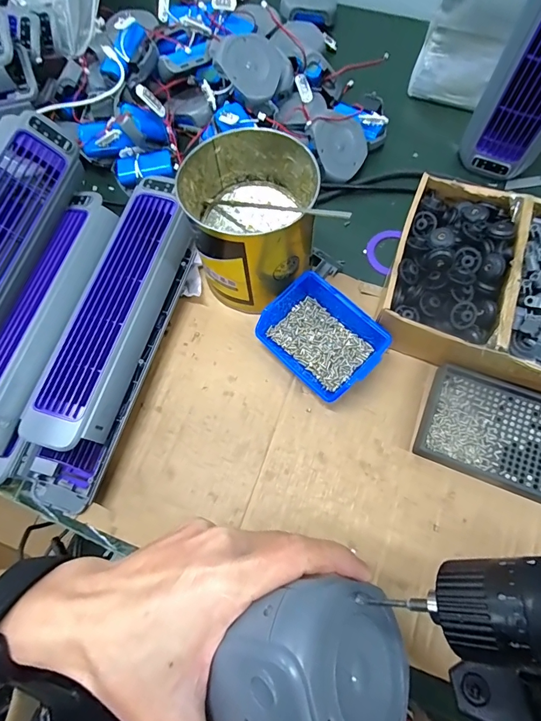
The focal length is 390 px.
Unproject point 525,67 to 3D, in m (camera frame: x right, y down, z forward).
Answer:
(0.237, -0.273, 0.359)

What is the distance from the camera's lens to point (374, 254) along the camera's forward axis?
442 mm

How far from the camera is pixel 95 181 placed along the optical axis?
0.492m

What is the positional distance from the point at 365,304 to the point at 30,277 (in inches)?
13.64

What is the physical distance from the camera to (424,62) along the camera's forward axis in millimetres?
482

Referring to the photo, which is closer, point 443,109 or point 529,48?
point 529,48

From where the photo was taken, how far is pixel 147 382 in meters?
0.400

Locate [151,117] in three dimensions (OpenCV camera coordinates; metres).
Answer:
(-0.144, -0.292, 0.465)

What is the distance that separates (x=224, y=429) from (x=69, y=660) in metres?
0.221

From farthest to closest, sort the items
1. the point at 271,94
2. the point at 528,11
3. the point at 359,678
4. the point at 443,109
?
the point at 443,109, the point at 271,94, the point at 528,11, the point at 359,678

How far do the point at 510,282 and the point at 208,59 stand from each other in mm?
431

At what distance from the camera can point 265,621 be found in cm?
17.1

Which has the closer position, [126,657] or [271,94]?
[126,657]

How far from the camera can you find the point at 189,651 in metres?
0.174

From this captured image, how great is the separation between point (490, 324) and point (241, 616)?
311 millimetres

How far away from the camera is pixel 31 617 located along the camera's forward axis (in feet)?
0.601

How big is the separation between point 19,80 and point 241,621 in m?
0.597

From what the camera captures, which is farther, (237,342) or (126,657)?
(237,342)

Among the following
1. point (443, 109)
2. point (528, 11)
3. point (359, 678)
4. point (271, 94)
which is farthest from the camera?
point (443, 109)

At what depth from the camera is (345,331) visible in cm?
39.6

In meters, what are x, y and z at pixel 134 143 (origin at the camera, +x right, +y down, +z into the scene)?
(-0.161, -0.257, 0.457)

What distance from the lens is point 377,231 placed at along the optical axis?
0.454 meters

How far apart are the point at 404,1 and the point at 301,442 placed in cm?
93.6
